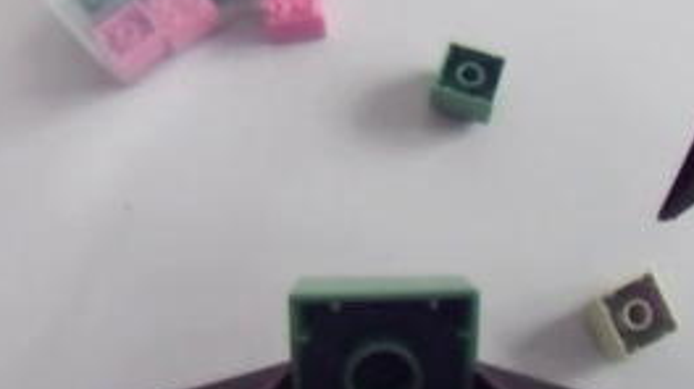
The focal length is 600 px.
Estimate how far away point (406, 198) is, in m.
0.287
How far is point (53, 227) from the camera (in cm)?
28.2
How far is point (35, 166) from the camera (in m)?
0.295
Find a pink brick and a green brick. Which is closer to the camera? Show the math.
Pink brick: pixel (293, 3), depth ≈ 30.8 cm
Green brick: pixel (382, 329), depth ≈ 10.4 cm
Comparison: 10.4 < 30.8
Closer: green brick
